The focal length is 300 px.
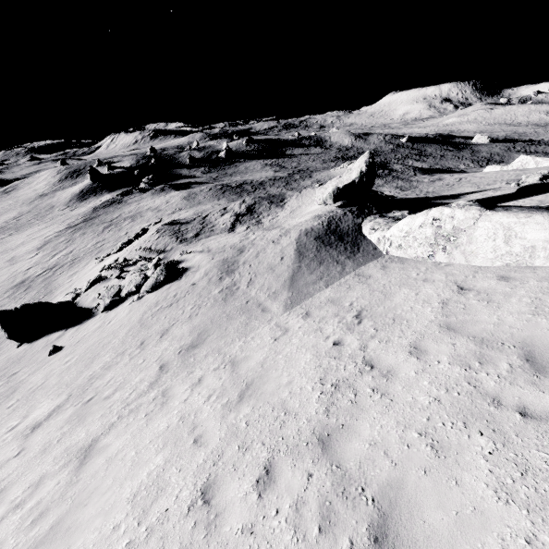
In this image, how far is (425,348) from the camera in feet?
21.7

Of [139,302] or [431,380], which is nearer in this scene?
[431,380]

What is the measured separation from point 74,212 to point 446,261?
208 ft

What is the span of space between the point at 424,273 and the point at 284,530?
893 cm

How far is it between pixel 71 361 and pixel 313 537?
42.8 feet

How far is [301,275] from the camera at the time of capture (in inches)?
506

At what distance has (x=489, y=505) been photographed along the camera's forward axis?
3.50m

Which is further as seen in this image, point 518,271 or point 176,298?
point 176,298

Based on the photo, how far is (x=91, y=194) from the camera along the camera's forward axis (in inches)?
2467

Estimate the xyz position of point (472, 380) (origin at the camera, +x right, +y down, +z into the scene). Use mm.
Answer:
(3624, 1929, 5300)

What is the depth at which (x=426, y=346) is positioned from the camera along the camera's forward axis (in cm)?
668

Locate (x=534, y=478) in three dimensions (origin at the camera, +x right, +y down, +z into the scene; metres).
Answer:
(3.23, 2.52, 3.58)

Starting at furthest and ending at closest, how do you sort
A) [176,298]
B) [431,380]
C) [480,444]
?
[176,298], [431,380], [480,444]

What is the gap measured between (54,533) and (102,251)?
30.5 meters

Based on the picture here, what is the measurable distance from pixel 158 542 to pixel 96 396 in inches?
260

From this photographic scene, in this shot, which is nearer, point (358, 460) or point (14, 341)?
point (358, 460)

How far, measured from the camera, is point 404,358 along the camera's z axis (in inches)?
258

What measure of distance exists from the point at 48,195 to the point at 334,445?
92879 mm

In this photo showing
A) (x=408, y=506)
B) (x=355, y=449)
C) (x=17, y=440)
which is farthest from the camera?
(x=17, y=440)

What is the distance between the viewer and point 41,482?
23.2 ft

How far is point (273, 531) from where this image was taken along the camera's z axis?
13.6ft

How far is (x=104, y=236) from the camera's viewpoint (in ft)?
124

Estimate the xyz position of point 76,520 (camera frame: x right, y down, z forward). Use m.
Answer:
(-3.69, 4.60, 5.62)
